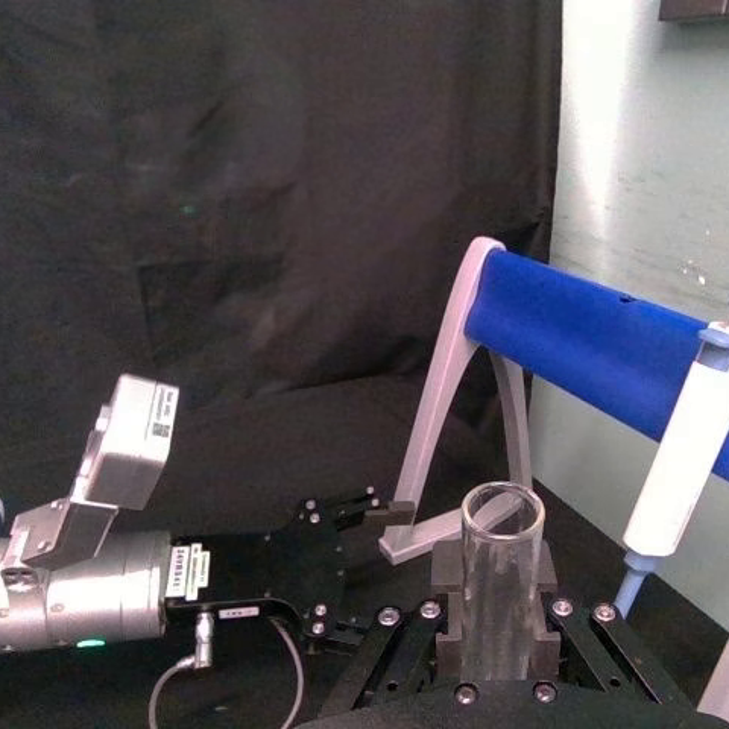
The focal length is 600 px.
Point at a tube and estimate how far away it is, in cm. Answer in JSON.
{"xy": [501, 512], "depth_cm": 14.1}
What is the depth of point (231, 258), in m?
0.693
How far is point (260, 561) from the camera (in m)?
0.349
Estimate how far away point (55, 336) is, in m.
0.635
